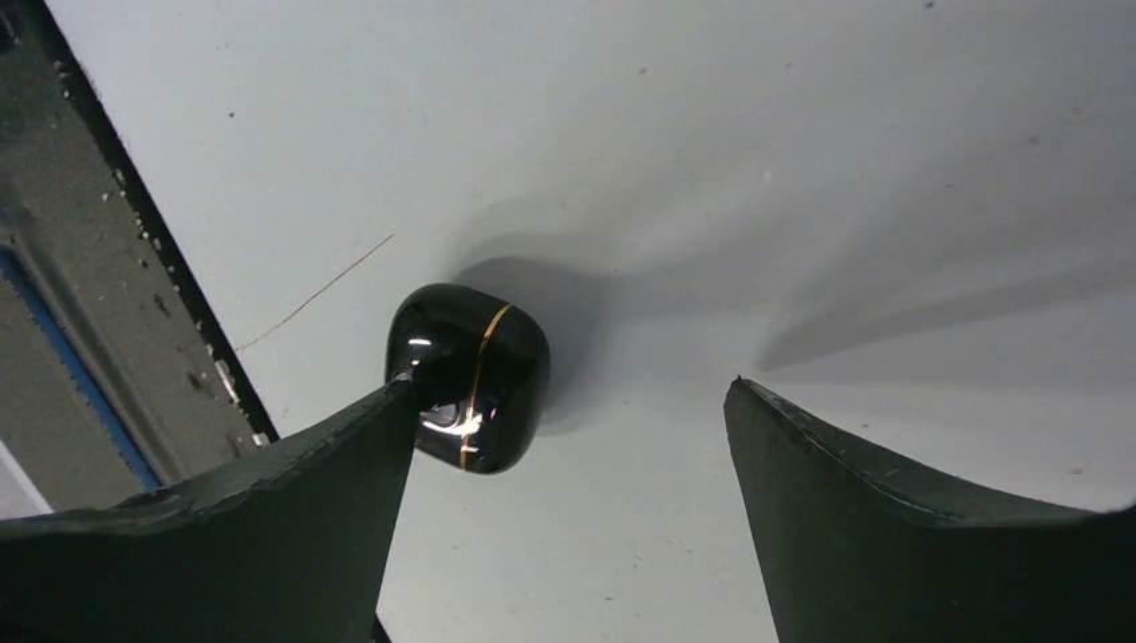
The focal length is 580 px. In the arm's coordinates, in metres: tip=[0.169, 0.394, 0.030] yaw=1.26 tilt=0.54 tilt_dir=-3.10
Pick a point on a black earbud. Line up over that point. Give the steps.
Black earbud: at (466, 344)
Spot straight below the gripper: (582, 364)
Error right in the image: about -0.025 m
Error up in the image: about 0.013 m
Image right, in the arm's axes = (cos(yaw), sin(yaw)) = (cos(1.26), sin(1.26)) = (0.306, 0.952)
Image up, in the arm's axes = (-sin(yaw), cos(yaw)) = (-0.952, 0.306)
Move = error right * image right + error up * image up = -0.025 * (0.306, 0.952) + 0.013 * (-0.952, 0.306) = (-0.020, -0.020) m
Goal = tip + move = (0.169, 0.394) + (-0.020, -0.020) = (0.149, 0.374) m
Length of the move = sqrt((-0.020)^2 + (-0.020)^2) = 0.028 m
Lined up before moving (within 0.02 m)? 0.028 >= 0.02, so no
